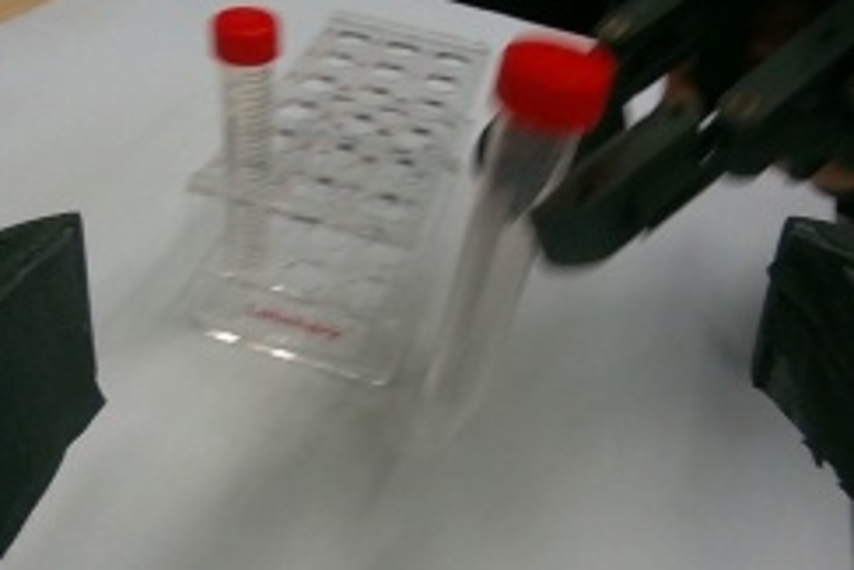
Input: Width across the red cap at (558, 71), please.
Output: 21 millimeters.
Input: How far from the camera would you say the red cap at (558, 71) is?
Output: 137 millimeters.
